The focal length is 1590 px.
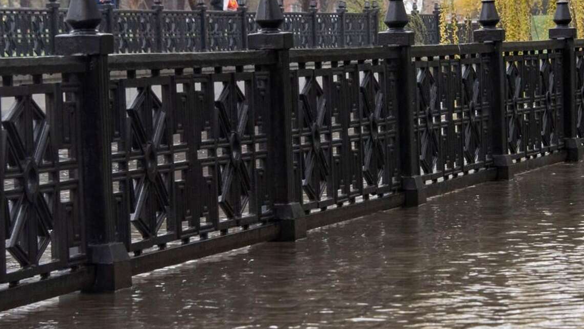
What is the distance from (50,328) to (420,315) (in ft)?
6.03

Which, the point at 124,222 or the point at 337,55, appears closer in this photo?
the point at 124,222

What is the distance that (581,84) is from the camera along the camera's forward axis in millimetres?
17953

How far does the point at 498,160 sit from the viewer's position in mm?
15347

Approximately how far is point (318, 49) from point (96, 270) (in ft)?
10.8

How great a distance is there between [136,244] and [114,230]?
319mm

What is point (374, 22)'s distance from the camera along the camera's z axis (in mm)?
51320

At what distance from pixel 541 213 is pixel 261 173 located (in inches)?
105

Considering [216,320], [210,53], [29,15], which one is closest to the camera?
[216,320]

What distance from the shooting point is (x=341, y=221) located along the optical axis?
1212cm

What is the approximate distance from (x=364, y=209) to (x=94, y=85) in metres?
4.01

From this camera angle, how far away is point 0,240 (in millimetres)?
8032

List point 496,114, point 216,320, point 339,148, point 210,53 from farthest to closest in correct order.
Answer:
point 496,114, point 339,148, point 210,53, point 216,320

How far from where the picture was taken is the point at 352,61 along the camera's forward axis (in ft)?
41.0

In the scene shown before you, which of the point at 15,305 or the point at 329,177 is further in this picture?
the point at 329,177

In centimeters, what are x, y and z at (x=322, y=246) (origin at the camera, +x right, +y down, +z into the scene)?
(20, 56, 1078)

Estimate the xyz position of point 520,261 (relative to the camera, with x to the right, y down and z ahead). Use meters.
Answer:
(1.40, 0.59, 9.70)

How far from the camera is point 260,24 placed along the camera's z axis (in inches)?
444

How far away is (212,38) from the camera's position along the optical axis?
39820 mm

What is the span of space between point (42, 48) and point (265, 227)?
25.3 m

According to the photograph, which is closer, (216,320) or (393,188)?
(216,320)

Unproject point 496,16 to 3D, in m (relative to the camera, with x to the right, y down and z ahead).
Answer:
(1.94, -1.41, 15.09)

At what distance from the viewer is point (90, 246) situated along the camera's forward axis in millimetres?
8953
